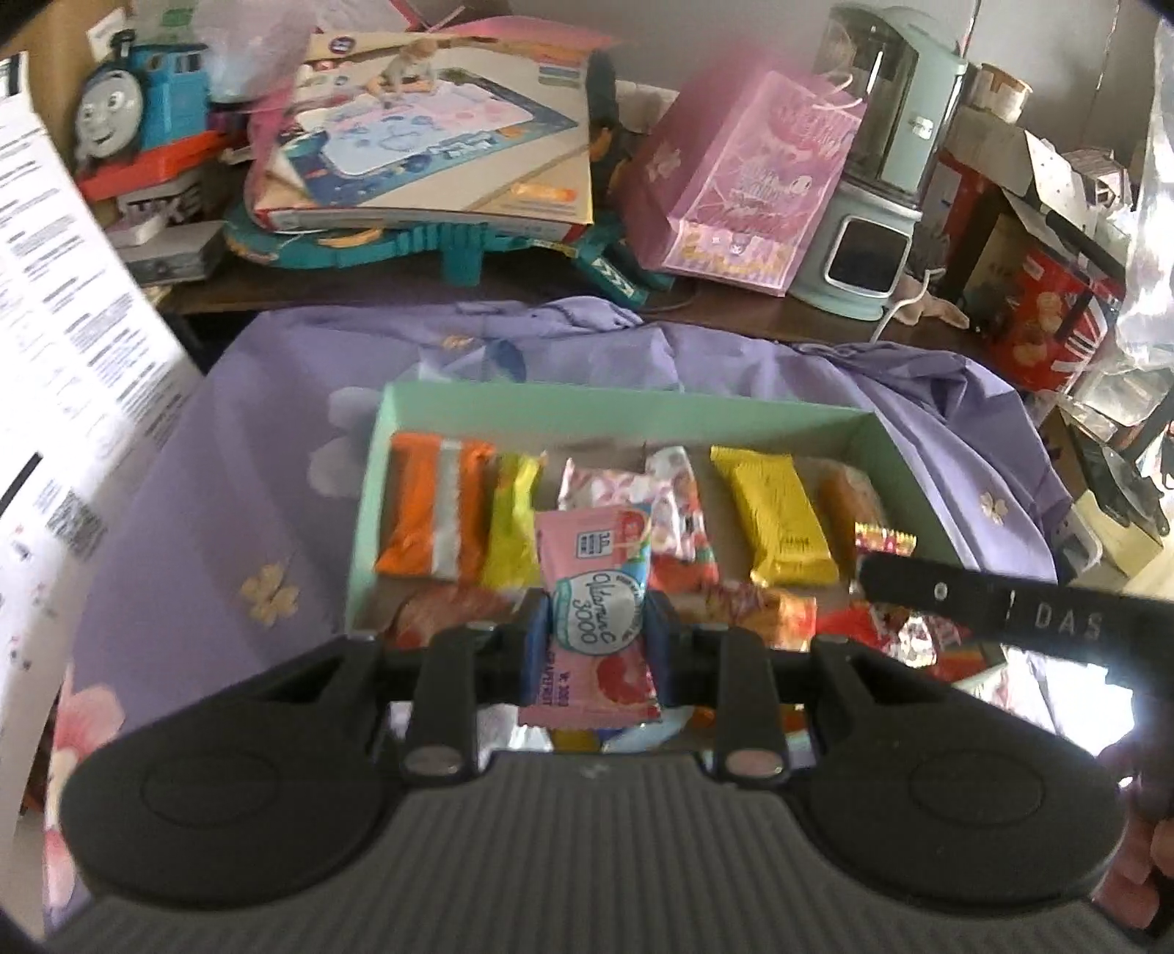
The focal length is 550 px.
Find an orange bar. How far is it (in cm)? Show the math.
Pixel: (423, 514)
Endpoints: (396, 503), (488, 512)
Apparent size = sqrt((488 - 396)**2 + (512 - 503)**2) = 92 px
Real size ~ 5.5 cm
Distance = focal length * real size / apparent size = 550 * 5.5 / 92 = 32.9 cm
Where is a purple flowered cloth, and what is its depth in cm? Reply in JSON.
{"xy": [219, 514], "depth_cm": 29.3}
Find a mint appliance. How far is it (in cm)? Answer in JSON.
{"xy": [880, 191], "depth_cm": 51.9}
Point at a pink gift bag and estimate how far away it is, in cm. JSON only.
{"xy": [748, 175], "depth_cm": 46.1}
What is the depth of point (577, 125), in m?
0.46
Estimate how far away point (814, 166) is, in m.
0.47
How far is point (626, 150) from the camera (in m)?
0.58
